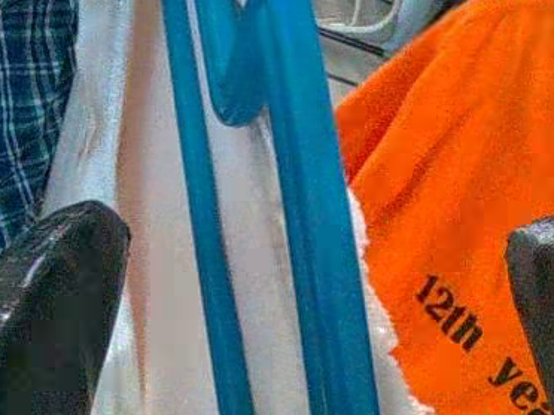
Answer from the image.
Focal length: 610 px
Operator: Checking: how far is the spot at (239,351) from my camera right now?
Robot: 148 millimeters
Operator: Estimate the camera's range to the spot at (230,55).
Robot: 117 millimeters
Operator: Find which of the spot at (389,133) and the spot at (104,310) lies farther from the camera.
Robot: The spot at (389,133)
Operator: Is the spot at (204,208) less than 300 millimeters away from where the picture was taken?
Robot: Yes
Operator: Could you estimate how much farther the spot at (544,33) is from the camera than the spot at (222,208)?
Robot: 155 millimeters
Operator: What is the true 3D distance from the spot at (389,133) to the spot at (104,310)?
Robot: 256 millimeters
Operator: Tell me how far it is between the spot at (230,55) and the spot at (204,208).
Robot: 48 millimeters
